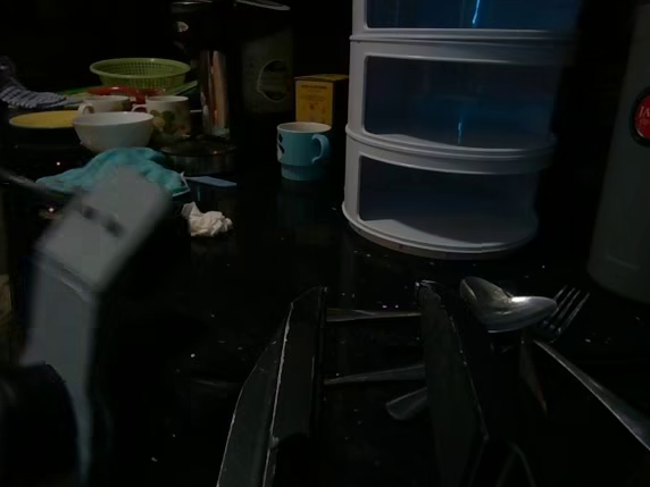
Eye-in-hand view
Operator: At what distance from the camera does the spot at pixel <553, 56> appear, in centimetres? Just the number.
Robot: 38.9
Operator: what is distance of the spot at pixel <97, 354> to the camera
Measure in centimetres. Just the number.
Robot: 20.1
Operator: the camera and the spot at pixel <202, 374> more than 80 cm apart? Reply YES or NO.
Robot: NO
Operator: How far apart are the spot at pixel <213, 103> and the spot at pixel <464, 469> in real space, point to point, in centimetres? Just the number.
Robot: 75.9
